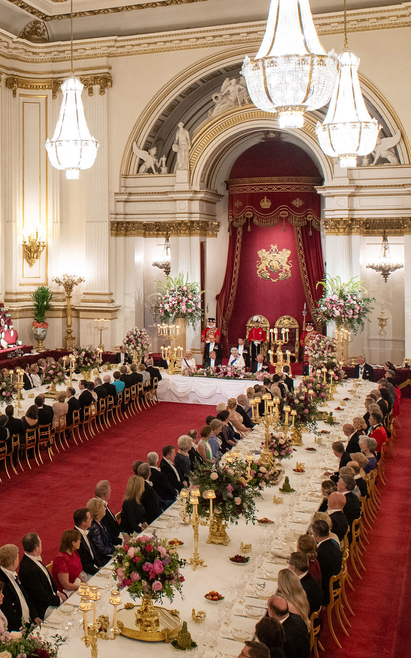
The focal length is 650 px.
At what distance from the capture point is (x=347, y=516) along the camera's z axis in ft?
24.2

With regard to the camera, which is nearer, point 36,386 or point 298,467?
point 298,467

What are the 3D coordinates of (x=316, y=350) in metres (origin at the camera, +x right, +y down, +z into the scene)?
(2.48, 0.48, 14.50)

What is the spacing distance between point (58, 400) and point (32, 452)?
1202 millimetres

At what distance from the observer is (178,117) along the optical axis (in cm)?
2120

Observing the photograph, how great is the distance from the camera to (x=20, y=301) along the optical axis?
67.1ft

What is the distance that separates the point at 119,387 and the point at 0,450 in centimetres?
406

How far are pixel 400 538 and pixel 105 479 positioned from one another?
4.87m

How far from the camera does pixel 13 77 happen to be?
795 inches

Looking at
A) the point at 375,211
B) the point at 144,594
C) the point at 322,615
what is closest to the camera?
the point at 144,594

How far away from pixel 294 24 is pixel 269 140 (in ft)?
49.7

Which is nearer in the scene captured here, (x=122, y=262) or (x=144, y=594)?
(x=144, y=594)

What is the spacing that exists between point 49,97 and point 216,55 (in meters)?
5.61

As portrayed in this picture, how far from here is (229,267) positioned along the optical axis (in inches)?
858

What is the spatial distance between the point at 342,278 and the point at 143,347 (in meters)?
5.87

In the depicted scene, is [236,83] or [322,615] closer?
[322,615]

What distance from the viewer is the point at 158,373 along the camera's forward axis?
640 inches

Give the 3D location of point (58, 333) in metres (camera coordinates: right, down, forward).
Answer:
(-4.78, 0.14, 21.11)

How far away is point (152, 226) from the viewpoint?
68.3 feet

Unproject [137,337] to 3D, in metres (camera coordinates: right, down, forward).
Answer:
(-1.85, 0.24, 17.83)

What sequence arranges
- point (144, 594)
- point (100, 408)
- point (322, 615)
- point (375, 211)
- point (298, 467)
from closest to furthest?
point (144, 594), point (322, 615), point (298, 467), point (100, 408), point (375, 211)

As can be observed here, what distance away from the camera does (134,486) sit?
291 inches

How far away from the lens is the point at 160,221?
20609 mm
